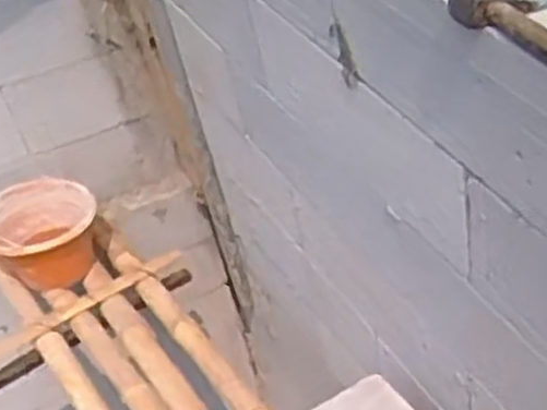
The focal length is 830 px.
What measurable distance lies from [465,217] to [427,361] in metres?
0.447

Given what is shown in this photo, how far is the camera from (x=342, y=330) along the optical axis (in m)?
1.875

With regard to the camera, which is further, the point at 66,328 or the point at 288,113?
the point at 66,328

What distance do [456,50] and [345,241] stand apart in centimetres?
72.4

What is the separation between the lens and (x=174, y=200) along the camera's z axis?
2652 mm

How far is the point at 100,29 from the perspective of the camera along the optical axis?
7.635ft

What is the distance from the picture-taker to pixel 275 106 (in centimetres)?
163.8

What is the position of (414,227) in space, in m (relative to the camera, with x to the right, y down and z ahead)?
(0.208, 0.032, 1.231)

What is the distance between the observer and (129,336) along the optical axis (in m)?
2.034

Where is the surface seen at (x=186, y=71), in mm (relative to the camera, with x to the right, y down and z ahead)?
(-202, -323, 2158)

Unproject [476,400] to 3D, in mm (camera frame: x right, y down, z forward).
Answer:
(322, 315, 1290)

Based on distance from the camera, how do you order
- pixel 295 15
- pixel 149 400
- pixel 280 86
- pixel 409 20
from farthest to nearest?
pixel 149 400, pixel 280 86, pixel 295 15, pixel 409 20

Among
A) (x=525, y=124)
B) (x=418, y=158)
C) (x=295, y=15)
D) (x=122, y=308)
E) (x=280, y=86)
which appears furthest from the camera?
(x=122, y=308)

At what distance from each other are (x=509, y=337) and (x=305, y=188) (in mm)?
692

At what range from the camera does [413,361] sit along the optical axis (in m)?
1.495

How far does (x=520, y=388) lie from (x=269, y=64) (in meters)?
0.763

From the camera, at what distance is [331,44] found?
1.237 metres

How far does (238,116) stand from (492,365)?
924 mm

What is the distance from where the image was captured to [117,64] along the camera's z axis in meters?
2.405

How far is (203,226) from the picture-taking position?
2.727 m

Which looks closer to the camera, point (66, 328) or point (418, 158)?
point (418, 158)

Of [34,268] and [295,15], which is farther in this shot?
[34,268]

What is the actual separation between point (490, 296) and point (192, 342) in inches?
42.93
